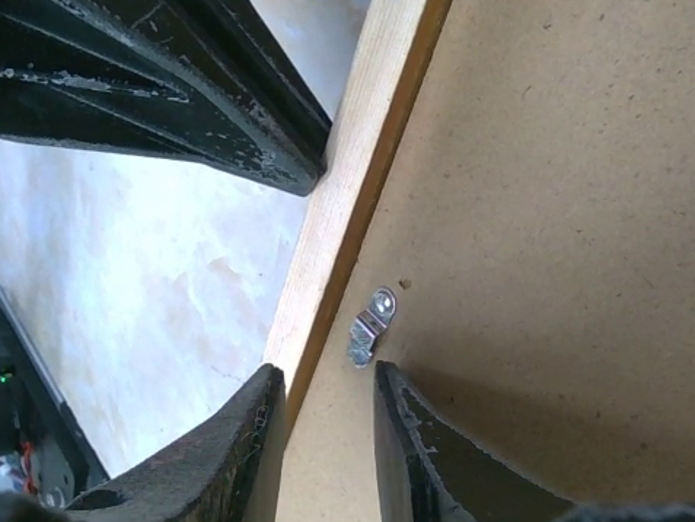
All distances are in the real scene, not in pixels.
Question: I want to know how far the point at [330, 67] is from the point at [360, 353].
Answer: They're about 7.7 centimetres apart.

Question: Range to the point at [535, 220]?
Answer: The point at [535, 220] sits about 11.8 centimetres away.

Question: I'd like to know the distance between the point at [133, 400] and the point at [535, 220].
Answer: My estimate is 24.7 centimetres.

